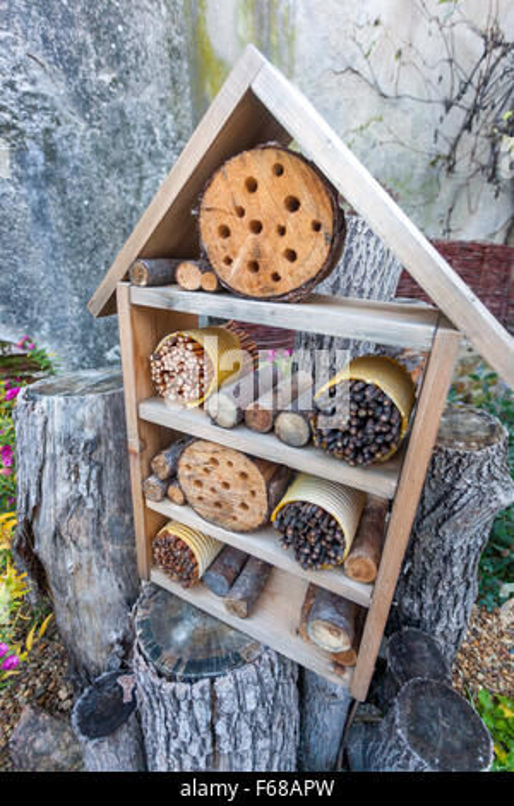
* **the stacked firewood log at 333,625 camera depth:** 513 mm.
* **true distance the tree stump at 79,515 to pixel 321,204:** 560 mm.
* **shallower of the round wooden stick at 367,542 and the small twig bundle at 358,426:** The small twig bundle.
